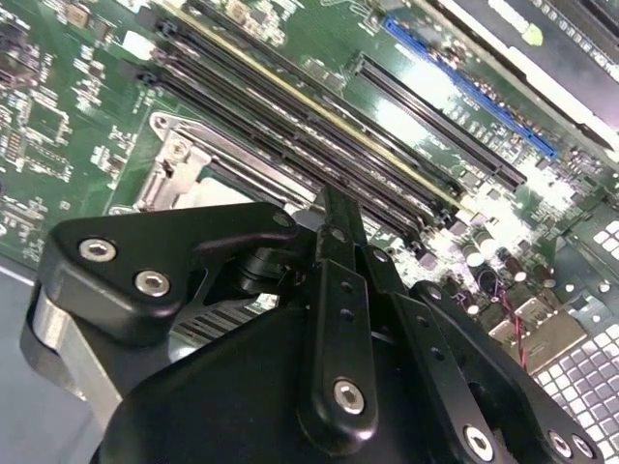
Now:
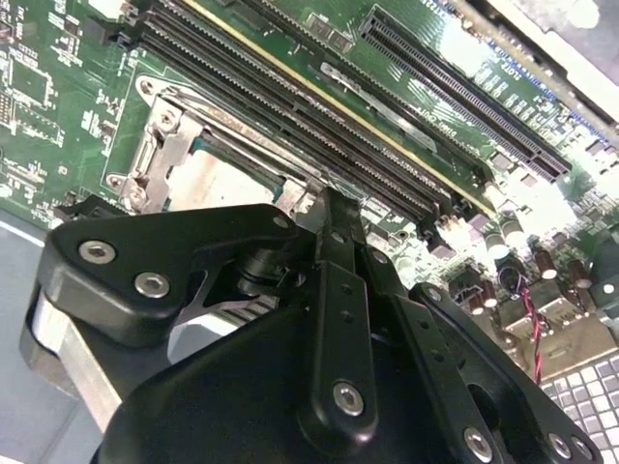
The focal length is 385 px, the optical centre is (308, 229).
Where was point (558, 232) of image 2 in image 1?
[522, 240]
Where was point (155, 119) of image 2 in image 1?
[166, 150]
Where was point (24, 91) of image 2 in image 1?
[38, 129]
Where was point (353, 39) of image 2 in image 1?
[344, 79]
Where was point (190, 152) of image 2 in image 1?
[197, 180]
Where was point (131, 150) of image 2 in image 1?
[138, 182]
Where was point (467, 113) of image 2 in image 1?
[441, 135]
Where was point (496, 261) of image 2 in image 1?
[474, 269]
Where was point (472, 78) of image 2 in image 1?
[441, 110]
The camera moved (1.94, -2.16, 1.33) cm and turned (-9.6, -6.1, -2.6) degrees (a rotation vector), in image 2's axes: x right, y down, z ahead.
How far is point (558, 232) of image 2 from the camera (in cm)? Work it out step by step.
Same point in image 1: (522, 240)
Lens distortion: small
Without the rotation = (522, 240) rotated by (9.6, 6.1, 2.6) degrees = (582, 185)
Shift in y = 185 − 232 = -47 px
Pixels from centre = 185 − 229 = -44 px
Depth = (focal length × move down − pixels from centre × move ahead) / shift = (385 × (-2.16) − (-44) × 1.33) / (-47) = (-831.6 − (-58.52)) / (-47) = -773.08 / (-47) = 16.4 cm
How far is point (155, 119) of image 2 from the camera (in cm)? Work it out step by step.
Same point in image 1: (166, 150)
Lens distortion: small
Without the rotation = (166, 150) rotated by (9.6, 6.1, 2.6) degrees = (210, 78)
Shift in x = 210 − 155 = 55 px
Pixels from centre = 210 − 308 = -98 px
Depth = (focal length × move right − pixels from centre × move ahead) / shift = (385 × 1.94 − (-98) × 1.33) / 55 = (746.9 − (-130.34)) / 55 = 877.24 / 55 = 15.9 cm
